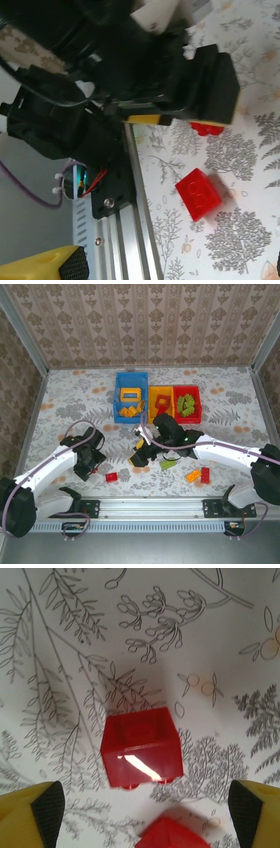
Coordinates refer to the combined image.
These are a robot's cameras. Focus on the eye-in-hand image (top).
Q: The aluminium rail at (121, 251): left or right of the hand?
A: left
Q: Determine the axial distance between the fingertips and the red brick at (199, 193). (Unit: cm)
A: 14.9
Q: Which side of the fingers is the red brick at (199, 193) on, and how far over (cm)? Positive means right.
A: +1.9
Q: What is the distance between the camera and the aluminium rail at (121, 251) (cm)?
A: 31.0
